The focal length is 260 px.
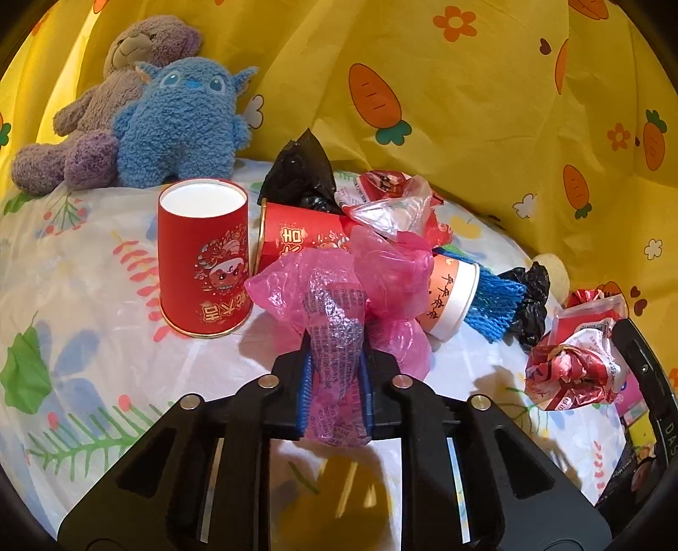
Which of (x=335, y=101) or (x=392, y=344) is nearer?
(x=392, y=344)

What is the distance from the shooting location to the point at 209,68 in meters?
0.24

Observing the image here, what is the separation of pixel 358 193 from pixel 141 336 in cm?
22.7

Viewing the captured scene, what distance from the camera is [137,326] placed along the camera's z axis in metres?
0.13

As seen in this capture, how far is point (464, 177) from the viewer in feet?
1.36

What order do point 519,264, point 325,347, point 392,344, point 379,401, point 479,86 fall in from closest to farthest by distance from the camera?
point 379,401 < point 325,347 < point 392,344 < point 479,86 < point 519,264

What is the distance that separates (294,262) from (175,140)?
0.860 ft

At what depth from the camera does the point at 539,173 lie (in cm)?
35.0

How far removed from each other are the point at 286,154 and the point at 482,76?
1.175ft

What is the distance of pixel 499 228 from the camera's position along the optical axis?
0.47 metres

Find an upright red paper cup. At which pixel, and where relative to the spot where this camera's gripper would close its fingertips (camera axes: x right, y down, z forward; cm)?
(201, 263), offset (-6.9, -3.8, -1.0)

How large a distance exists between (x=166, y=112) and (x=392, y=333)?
32.9 centimetres

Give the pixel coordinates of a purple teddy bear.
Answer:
(106,98)

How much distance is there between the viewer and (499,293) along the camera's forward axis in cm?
21.5

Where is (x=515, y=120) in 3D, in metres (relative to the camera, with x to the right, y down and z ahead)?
(0.299, -0.249, 0.298)

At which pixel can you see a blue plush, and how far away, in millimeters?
(182,123), 231 millimeters

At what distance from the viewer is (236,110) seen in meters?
0.32

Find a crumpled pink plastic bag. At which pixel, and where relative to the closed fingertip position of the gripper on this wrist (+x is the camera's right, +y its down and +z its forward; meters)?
[343, 293], offset (0.003, -0.026, -0.033)

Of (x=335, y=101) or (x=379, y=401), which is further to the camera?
(x=335, y=101)

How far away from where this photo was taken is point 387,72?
1.114ft

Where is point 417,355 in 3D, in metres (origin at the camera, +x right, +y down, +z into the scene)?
(0.044, 0.046, 0.129)
